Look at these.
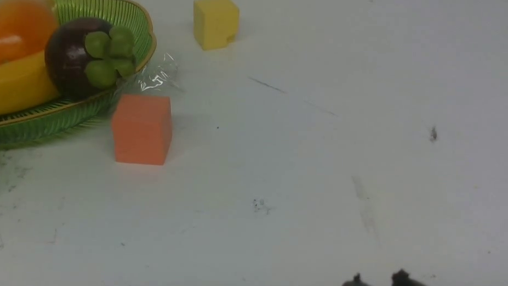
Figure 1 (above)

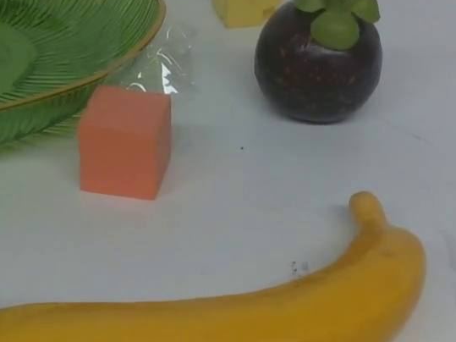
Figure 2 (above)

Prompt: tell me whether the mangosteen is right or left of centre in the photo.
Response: Right.

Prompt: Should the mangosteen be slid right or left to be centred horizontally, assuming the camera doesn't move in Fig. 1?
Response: Right.

